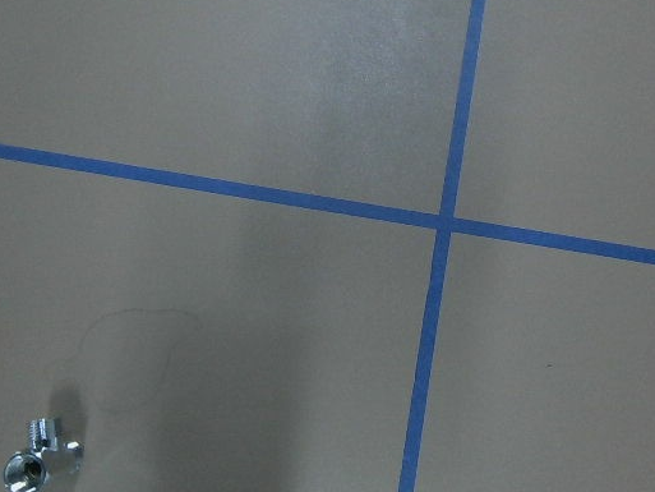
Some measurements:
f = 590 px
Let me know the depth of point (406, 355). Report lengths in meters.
Around 0.392 meters
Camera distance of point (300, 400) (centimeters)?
Around 38.7 centimeters
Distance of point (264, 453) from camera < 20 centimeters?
No
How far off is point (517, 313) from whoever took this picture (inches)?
Around 15.6 inches
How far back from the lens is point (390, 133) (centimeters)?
Around 41.8 centimeters
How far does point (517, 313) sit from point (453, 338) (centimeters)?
Around 4.6 centimeters
